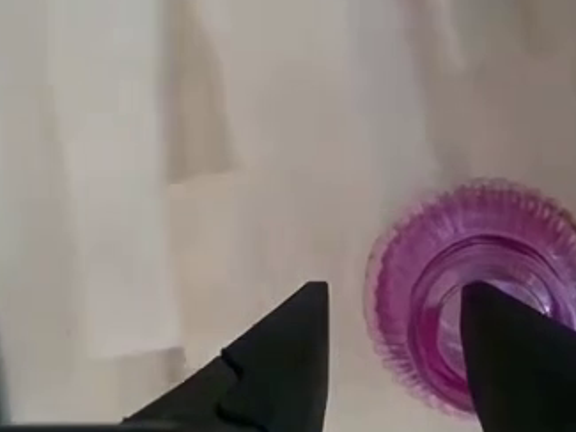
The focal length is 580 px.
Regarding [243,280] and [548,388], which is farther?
[243,280]

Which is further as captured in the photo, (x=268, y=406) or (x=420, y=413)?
(x=420, y=413)

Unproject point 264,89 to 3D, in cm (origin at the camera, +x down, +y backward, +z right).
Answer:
(-5.2, -23.5, -0.9)

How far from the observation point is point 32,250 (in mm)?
267

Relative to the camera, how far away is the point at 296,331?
0.082 meters

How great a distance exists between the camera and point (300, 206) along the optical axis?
23.2 cm

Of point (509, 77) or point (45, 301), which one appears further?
point (45, 301)

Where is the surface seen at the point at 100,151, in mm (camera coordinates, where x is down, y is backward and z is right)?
(-28, -257, -80)

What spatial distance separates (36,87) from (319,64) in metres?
0.129

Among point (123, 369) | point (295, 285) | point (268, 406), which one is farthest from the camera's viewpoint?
point (123, 369)

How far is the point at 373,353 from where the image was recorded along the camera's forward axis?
224 mm

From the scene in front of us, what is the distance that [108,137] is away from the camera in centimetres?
25.6

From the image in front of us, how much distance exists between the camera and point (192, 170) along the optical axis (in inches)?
9.65

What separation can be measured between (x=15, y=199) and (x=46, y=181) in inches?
0.71

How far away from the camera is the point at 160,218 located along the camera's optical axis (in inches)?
9.83

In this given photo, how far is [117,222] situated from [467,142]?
0.150 m

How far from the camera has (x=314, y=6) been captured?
229 millimetres

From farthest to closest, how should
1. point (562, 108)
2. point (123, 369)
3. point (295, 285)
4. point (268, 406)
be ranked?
point (123, 369), point (295, 285), point (562, 108), point (268, 406)

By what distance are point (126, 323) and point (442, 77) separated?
166mm

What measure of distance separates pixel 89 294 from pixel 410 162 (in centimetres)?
14.9

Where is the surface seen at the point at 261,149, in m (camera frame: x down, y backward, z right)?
(-0.027, -0.236, -0.010)

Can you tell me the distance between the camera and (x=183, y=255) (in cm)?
24.7

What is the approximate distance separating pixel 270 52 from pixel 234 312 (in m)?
0.107
